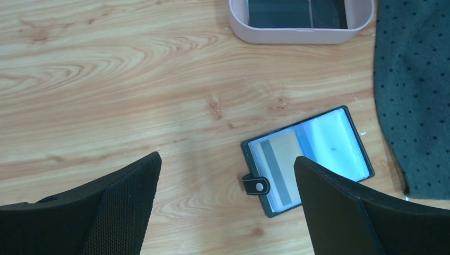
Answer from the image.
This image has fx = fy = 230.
### Is the black card holder at (x=252, y=179) on the gripper's right or left side?
right

### teleop check: sideways distance from claw to the dotted grey cloth at (x=411, y=65)? (in cm)
25.5cm right

### Report the distance the dotted grey cloth at (x=411, y=65) lies ahead of the fingertips along the gripper's heading. (in cm)
roughly 19.9cm

